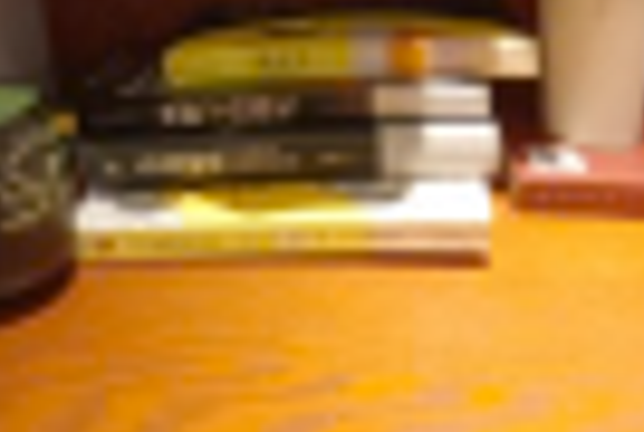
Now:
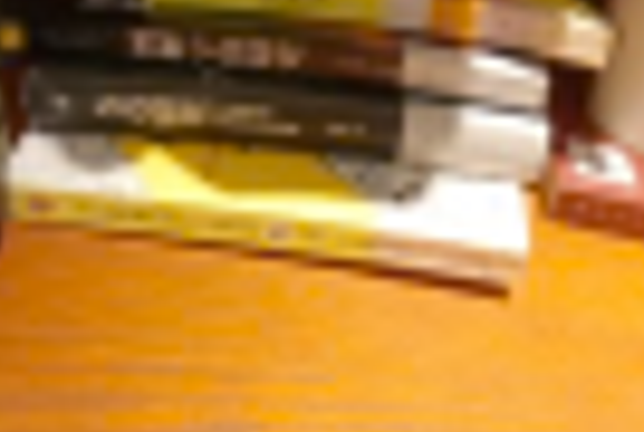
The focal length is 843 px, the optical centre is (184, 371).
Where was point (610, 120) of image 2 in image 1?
[559, 125]
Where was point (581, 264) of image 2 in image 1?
[550, 237]
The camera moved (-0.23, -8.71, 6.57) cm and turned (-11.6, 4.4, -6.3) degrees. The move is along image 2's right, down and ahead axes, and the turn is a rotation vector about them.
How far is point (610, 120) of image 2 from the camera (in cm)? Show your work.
Same point in image 1: (559, 125)
Lens distortion: too large to triangulate
Depth ≈ 37.5 cm
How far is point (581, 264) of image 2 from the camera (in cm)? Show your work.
Same point in image 1: (550, 237)
Lens distortion: too large to triangulate
Depth ≈ 34.4 cm
